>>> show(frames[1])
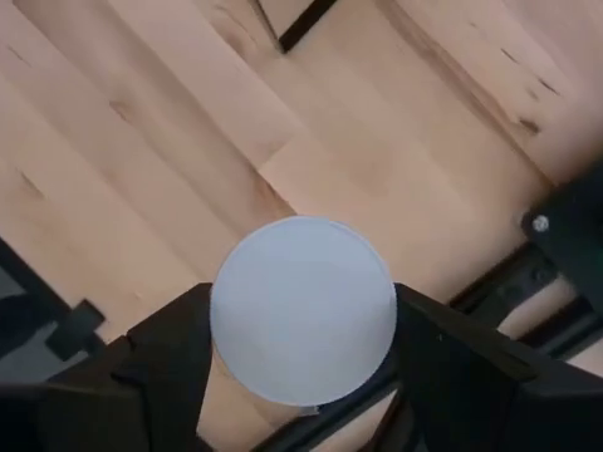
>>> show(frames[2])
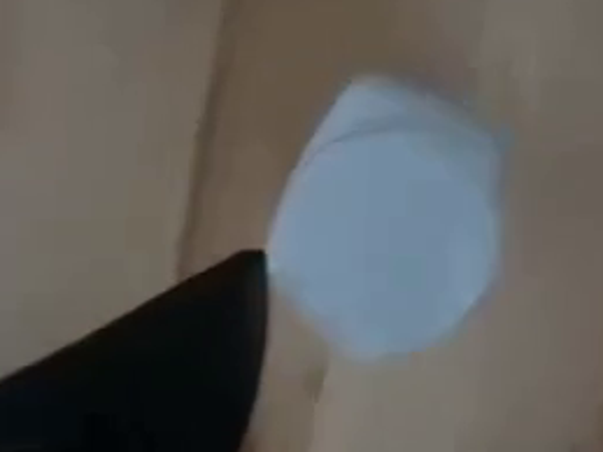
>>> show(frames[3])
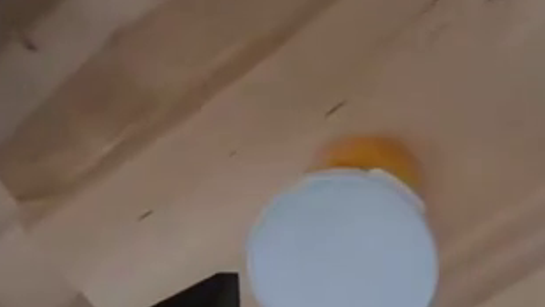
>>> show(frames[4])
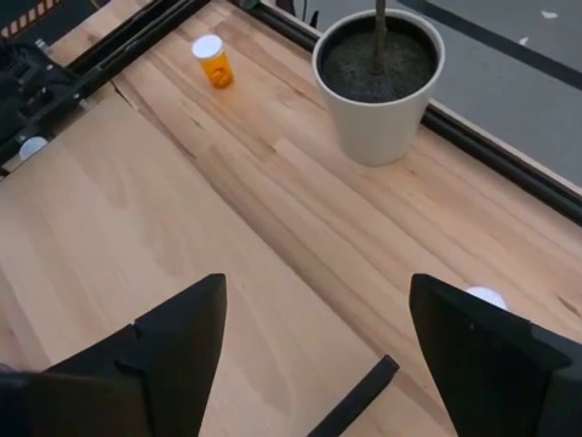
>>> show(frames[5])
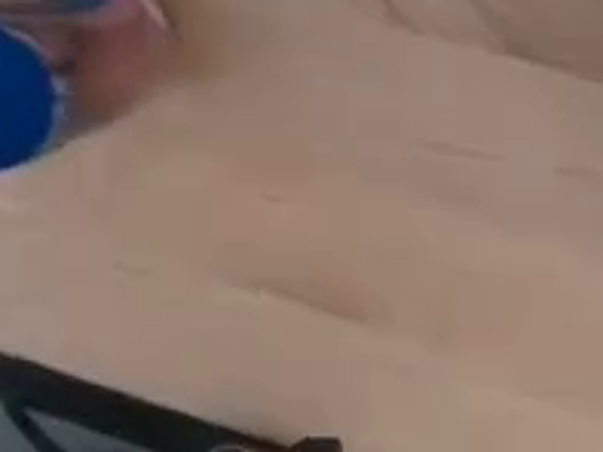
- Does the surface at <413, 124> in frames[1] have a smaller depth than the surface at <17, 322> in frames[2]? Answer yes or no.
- no
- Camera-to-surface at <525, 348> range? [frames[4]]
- 66 mm
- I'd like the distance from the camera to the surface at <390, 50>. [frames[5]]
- 274 mm
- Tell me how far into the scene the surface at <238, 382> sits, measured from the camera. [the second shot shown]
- 97 mm
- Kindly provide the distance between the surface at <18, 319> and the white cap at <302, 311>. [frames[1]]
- 349 mm
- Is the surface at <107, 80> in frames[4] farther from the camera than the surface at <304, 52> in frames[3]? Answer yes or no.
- yes
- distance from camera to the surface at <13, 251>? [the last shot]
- 354 mm
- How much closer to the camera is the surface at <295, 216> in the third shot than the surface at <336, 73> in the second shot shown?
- 79 mm
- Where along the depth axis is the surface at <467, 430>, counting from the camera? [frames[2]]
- 230 mm
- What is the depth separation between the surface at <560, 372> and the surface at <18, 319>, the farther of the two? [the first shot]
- 270 mm
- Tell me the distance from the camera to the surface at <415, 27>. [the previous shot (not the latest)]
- 424 mm
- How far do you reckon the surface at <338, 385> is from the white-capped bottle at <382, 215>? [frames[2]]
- 110 mm
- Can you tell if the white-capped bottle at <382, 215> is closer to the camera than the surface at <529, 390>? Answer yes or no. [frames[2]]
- yes
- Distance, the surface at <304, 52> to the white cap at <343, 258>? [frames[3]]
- 83 mm
